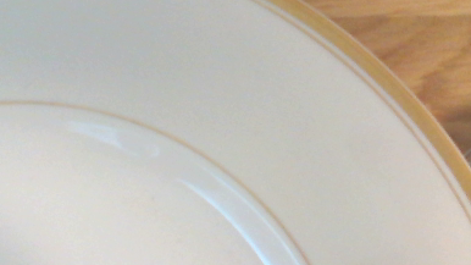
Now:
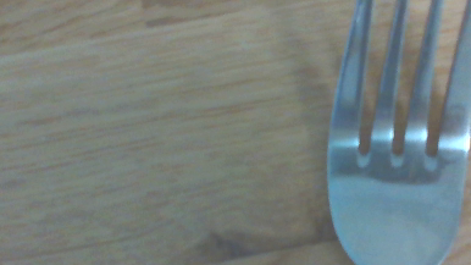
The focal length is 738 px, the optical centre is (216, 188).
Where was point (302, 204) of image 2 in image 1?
out of view
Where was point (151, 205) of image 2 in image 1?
out of view
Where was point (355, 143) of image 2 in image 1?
out of view
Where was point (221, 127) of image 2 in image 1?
out of view
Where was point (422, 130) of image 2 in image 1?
out of view
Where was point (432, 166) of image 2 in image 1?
out of view
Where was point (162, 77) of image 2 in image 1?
out of view
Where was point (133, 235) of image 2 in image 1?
out of view
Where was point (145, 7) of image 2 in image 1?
out of view
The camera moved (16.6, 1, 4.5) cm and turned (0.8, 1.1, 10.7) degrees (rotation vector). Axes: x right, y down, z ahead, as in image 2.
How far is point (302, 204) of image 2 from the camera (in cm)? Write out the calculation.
Match in image 1: out of view, so can't triangulate
Estimated depth ≈ 14.9 cm
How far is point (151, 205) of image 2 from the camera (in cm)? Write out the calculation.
Match in image 1: out of view, so can't triangulate
Estimated depth ≈ 15.0 cm
